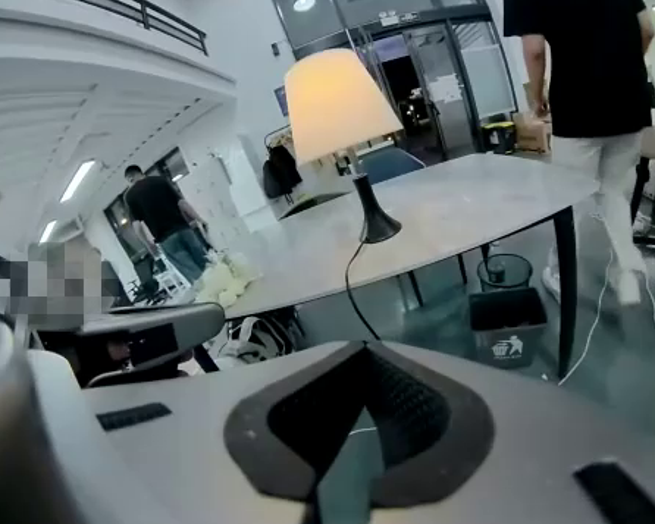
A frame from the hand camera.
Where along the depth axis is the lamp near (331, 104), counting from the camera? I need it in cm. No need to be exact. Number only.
30

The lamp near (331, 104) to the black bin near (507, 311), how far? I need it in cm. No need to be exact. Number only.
91

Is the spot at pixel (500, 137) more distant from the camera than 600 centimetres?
No

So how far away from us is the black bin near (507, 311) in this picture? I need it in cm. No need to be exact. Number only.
69

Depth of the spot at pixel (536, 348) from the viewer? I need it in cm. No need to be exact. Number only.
56

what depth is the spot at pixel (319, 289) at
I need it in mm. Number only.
388

